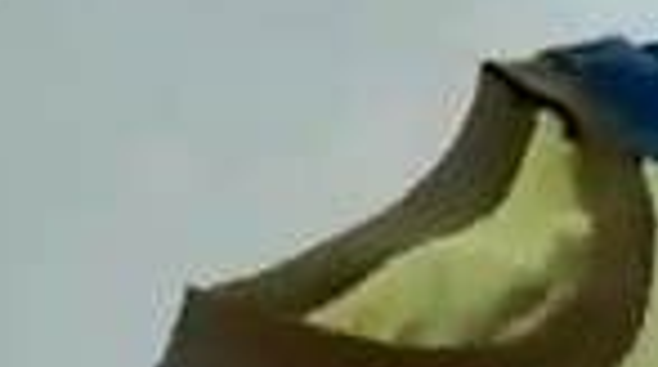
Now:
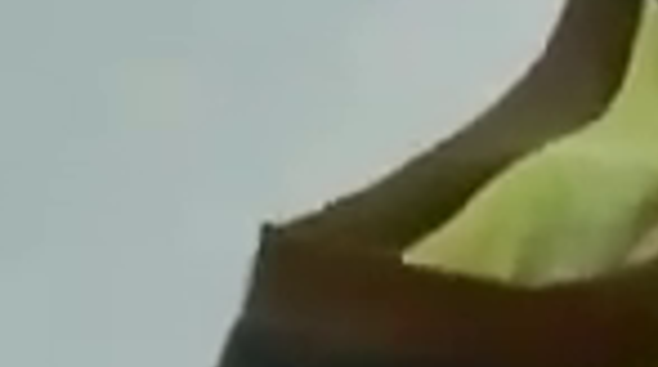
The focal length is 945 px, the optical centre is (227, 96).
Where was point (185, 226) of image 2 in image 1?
[122, 284]
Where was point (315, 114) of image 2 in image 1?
[241, 197]
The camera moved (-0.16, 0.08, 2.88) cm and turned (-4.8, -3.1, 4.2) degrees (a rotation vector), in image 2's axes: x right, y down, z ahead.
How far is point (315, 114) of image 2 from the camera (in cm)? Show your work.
Match in image 1: (241, 197)
Lens distortion: small
Corrected for the turn = (241, 197) rotated by (4.8, 3.1, -4.2) degrees = (296, 114)
Shift in x = 296 - 315 = -19 px
Pixels from centre = 296 - 227 = 69 px
Depth = (focal length * move right - pixels from centre * move ahead) / shift = (945 * (-0.16) - 69 * 2.88) / (-19) = (-151.2 - 198.72) / (-19) = -349.92 / (-19) = 18.4 cm
